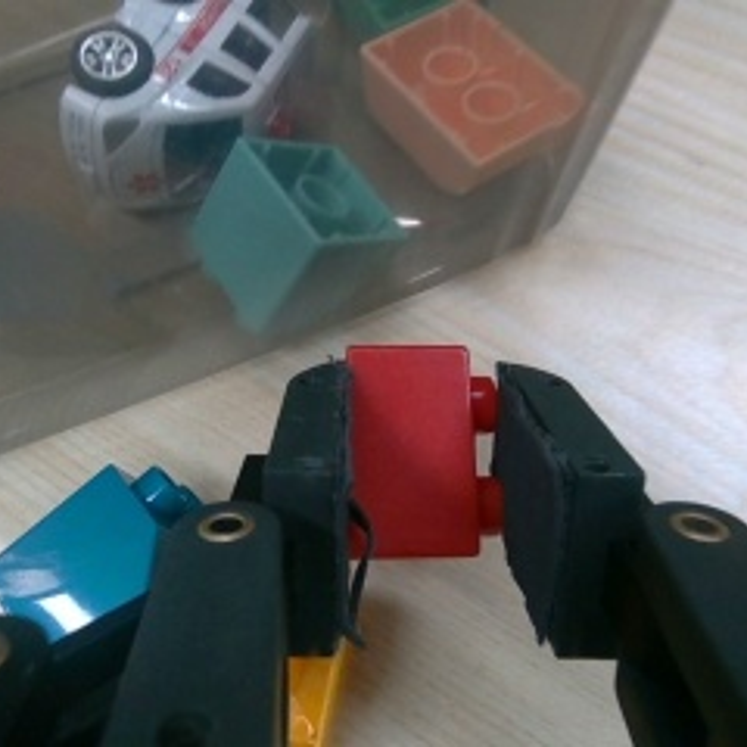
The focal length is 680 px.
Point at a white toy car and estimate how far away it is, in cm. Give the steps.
Pixel: (182, 70)
Endpoints: (63, 104), (275, 104)
Size in the image = 275 − 63 = 212 px
Actual size ≈ 4.5 cm
Distance = focal length × actual size / size in the image = 680 × 4.5 / 212 = 14.4 cm
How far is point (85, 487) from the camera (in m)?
0.123
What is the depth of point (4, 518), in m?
0.155
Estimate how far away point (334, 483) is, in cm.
7.4
